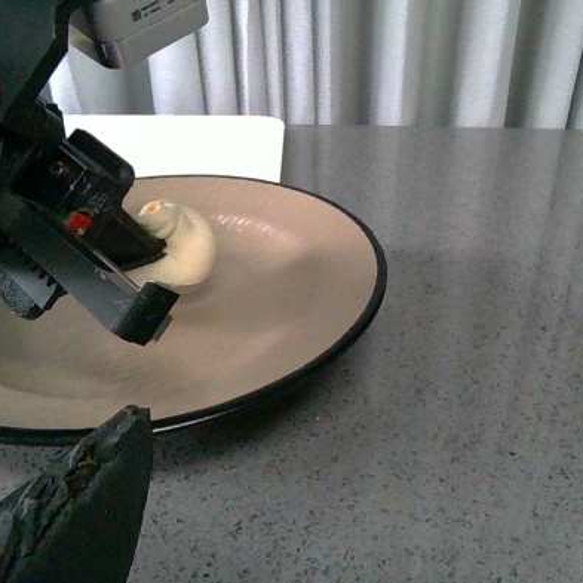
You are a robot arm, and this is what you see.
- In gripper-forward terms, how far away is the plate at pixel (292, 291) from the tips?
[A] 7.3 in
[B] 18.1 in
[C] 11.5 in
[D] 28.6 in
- [A] 7.3 in
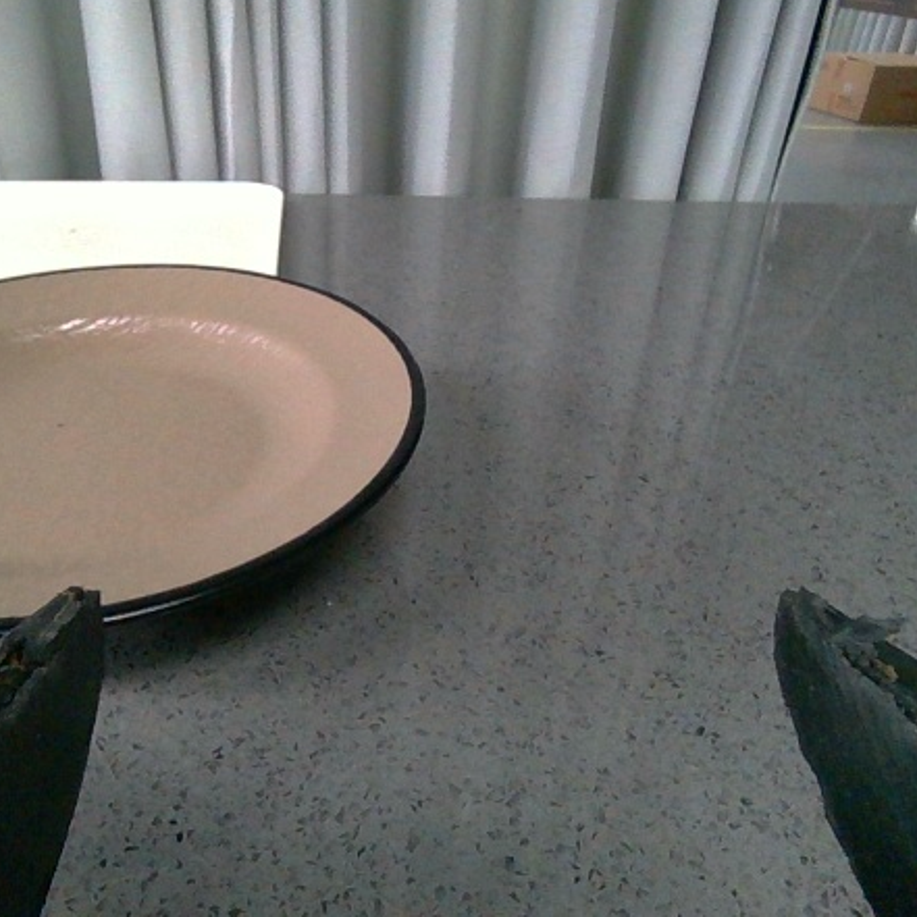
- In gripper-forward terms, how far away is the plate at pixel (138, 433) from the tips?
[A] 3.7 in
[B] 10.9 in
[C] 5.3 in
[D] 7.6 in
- [D] 7.6 in
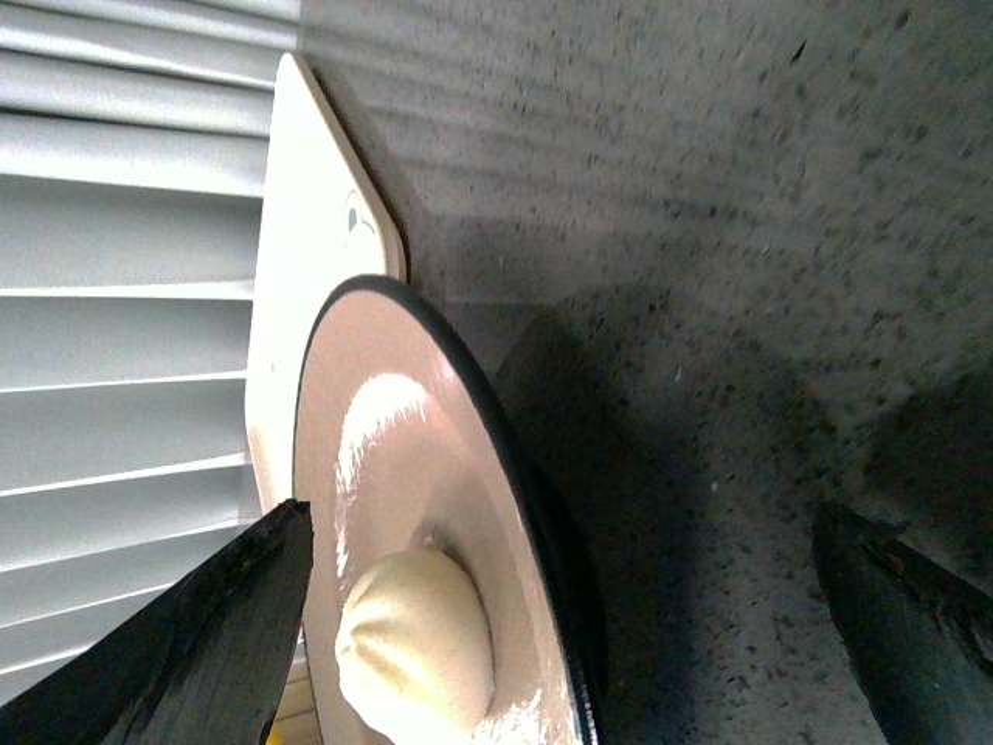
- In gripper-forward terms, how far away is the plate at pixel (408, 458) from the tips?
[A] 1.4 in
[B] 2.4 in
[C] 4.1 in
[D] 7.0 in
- [C] 4.1 in
